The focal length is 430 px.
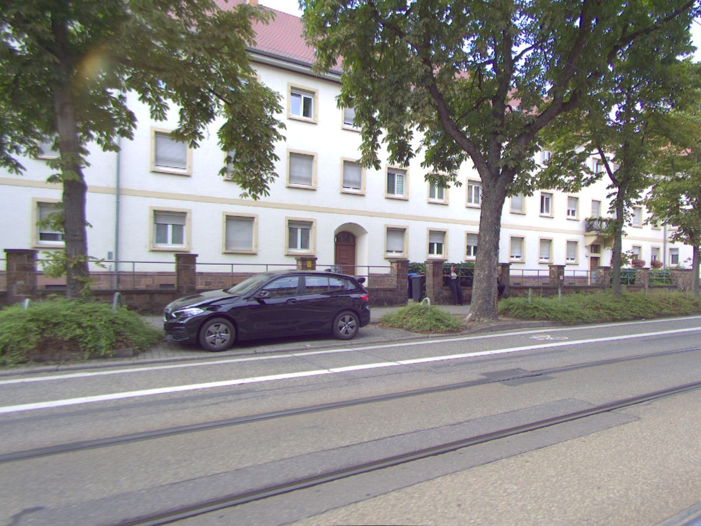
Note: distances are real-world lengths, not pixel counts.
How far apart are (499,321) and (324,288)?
15.4 ft

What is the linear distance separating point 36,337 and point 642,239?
127ft

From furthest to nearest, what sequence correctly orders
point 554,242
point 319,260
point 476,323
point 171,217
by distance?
point 554,242
point 319,260
point 171,217
point 476,323

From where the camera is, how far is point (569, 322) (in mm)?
12113

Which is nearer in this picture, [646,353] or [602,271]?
[646,353]

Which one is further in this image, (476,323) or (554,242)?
(554,242)

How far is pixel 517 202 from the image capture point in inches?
1064

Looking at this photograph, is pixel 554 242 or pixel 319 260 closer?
pixel 319 260

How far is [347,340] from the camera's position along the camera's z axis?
30.1 ft

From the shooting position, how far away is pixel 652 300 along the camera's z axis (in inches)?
596

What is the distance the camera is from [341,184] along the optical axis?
2145cm

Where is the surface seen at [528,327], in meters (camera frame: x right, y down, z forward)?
(4.71, 1.62, 11.07)

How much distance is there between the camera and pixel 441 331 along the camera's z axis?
10.3 meters

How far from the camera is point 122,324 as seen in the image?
7947mm

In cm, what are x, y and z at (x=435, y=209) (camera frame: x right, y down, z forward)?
(476, -288, 2387)

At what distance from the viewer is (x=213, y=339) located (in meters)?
8.16

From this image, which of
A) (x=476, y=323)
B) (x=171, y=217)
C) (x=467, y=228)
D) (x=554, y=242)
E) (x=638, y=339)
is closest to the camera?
(x=638, y=339)

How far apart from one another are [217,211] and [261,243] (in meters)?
2.24

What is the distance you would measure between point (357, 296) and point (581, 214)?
2626cm

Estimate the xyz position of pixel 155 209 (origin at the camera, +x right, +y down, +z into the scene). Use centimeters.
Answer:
(-773, -203, 1780)

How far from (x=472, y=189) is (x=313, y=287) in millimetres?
17646

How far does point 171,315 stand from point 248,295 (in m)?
1.38

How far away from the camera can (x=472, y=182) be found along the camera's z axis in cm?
2527
